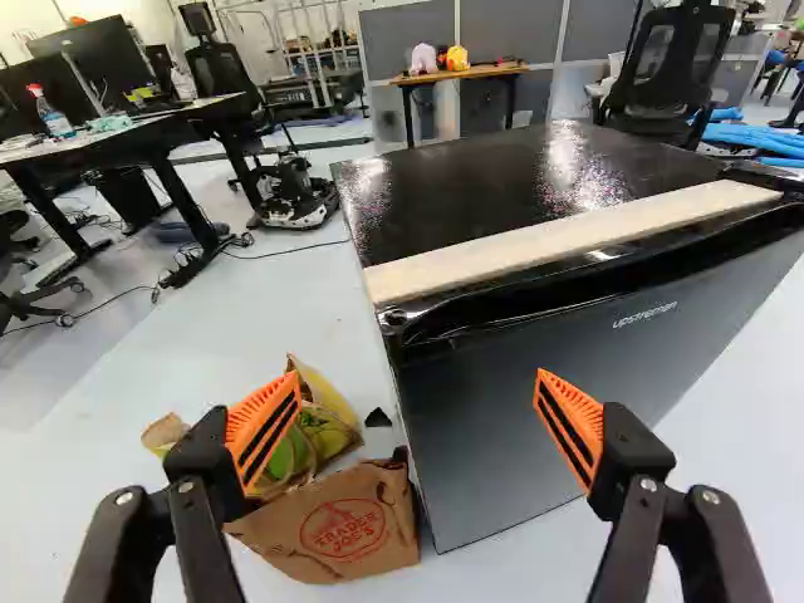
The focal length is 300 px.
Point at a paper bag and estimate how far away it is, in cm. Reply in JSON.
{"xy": [342, 528], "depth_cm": 62.2}
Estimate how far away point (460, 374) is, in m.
0.241
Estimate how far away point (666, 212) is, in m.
0.266
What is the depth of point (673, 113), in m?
1.448
